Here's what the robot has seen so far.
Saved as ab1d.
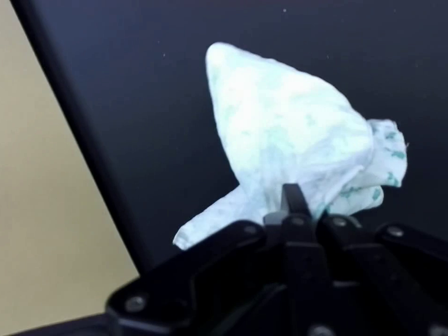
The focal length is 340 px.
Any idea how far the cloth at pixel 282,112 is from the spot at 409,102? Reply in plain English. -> Around 225mm.
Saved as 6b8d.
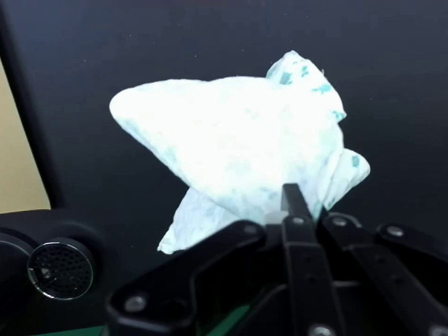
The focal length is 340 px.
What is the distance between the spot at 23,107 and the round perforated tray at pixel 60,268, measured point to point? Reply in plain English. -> Roughly 224mm in a straight line.
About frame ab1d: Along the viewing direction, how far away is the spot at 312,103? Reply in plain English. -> Depth: 177mm.
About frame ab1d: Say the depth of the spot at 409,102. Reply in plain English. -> Roughly 337mm.
